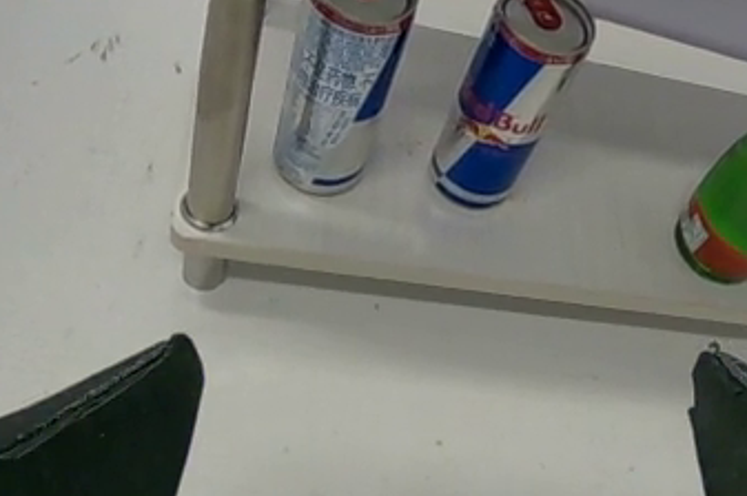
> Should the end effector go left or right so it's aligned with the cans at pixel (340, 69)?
Left
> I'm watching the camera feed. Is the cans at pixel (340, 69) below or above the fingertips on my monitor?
Above
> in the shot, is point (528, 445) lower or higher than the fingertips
Lower
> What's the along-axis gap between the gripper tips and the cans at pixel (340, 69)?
26 cm
